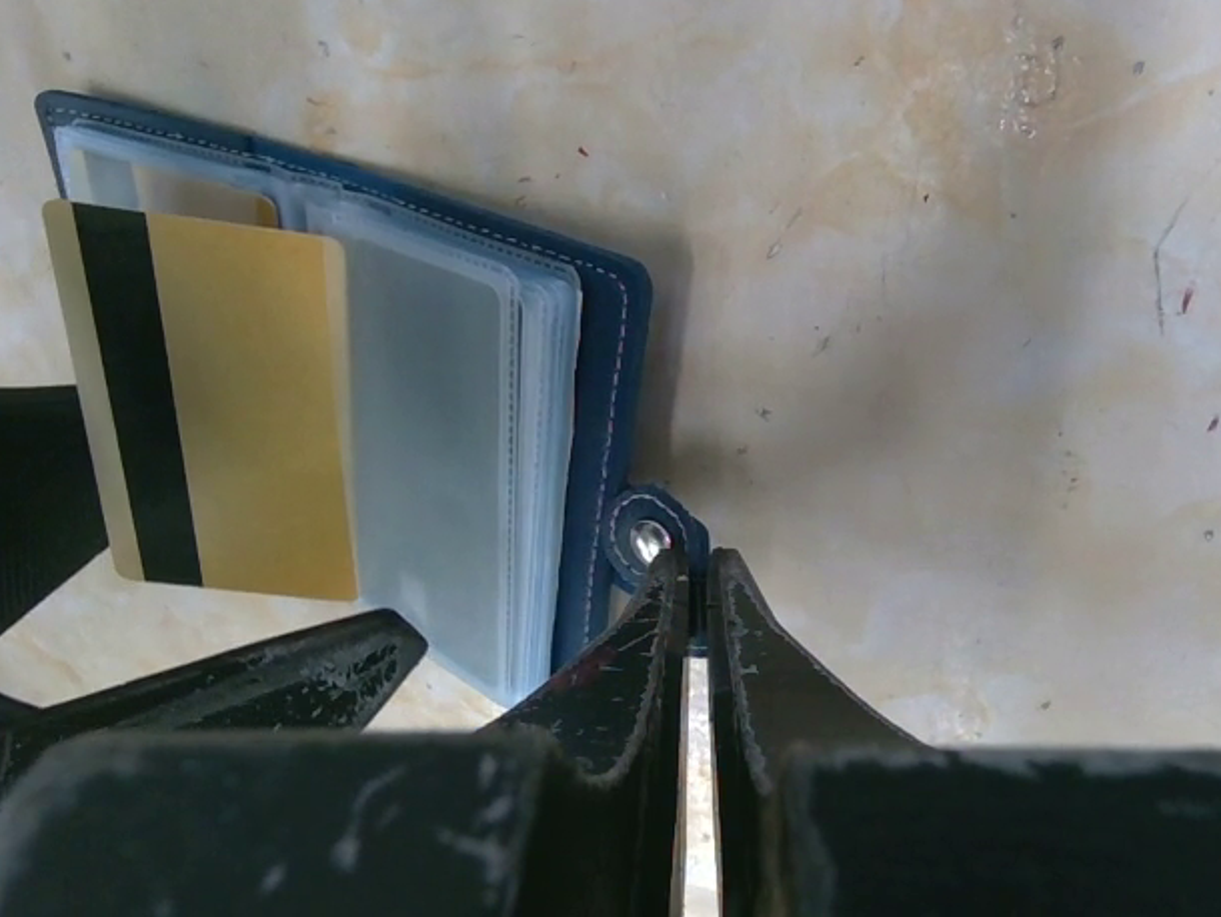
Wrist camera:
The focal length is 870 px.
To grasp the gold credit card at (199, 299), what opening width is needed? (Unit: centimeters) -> 5.2 centimeters
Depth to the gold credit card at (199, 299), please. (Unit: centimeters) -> 16.3 centimeters
